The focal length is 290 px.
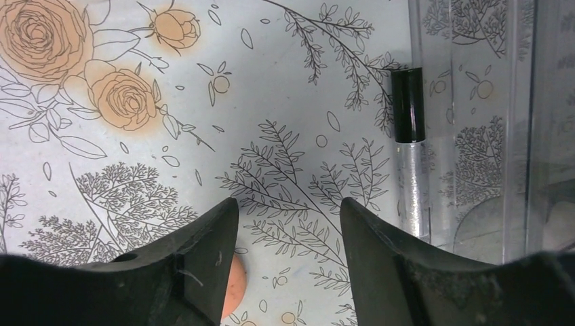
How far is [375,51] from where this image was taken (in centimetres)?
13.9

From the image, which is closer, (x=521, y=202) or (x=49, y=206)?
(x=49, y=206)

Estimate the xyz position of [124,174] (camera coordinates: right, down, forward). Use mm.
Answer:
(-80, 4, 141)

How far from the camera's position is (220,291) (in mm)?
113

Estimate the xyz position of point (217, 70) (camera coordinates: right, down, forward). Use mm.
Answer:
(-33, -44, 134)

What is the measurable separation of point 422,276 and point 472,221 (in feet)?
0.464

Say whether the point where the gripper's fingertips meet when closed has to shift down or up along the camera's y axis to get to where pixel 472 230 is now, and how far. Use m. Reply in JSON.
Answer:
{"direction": "down", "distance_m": 0.020}

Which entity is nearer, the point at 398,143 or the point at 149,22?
the point at 149,22

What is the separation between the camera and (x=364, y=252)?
0.099m

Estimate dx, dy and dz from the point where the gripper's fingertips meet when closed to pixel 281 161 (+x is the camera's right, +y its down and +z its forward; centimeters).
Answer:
(-0.4, -2.0, -0.1)

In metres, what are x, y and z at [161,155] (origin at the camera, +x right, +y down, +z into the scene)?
(-0.062, -0.005, 0.141)

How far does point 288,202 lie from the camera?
154mm

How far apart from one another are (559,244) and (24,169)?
301mm

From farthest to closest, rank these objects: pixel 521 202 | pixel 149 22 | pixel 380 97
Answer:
pixel 521 202
pixel 380 97
pixel 149 22

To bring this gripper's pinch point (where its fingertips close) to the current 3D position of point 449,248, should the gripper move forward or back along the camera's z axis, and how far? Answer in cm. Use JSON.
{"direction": "forward", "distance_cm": 2.3}

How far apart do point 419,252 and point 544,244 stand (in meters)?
0.164

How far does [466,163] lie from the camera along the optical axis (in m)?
0.160

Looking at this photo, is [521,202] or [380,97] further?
[521,202]

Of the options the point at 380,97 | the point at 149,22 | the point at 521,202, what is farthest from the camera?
the point at 521,202

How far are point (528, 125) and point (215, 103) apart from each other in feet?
0.546

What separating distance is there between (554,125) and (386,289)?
0.157m

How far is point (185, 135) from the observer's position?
0.139 metres

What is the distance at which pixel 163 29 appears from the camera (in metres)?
0.127

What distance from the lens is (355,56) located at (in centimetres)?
13.9

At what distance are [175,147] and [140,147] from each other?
0.016m

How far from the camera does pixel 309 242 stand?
0.531 feet

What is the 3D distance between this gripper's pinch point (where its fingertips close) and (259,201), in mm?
16
